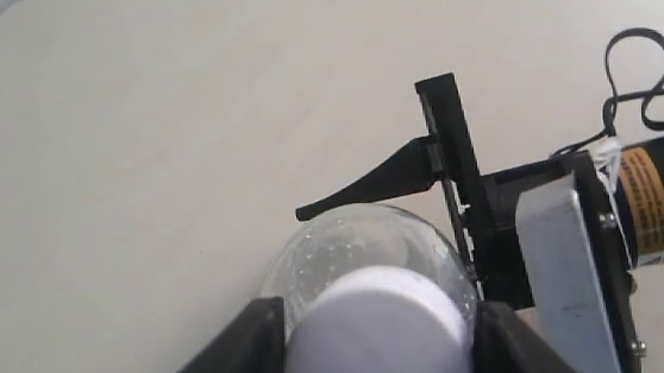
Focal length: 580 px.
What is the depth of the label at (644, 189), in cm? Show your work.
True size ≈ 5.1 cm
Edges: (636, 147), (659, 263)
Size in pixels = √((659 − 636)² + (263 − 147)²) = 118 px
Distance from the camera = focal length × true size ÷ size in pixels = 580 × 5.1 ÷ 118 = 25.1 cm
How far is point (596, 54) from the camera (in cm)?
37.5
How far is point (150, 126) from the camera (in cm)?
35.5
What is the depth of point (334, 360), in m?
0.091
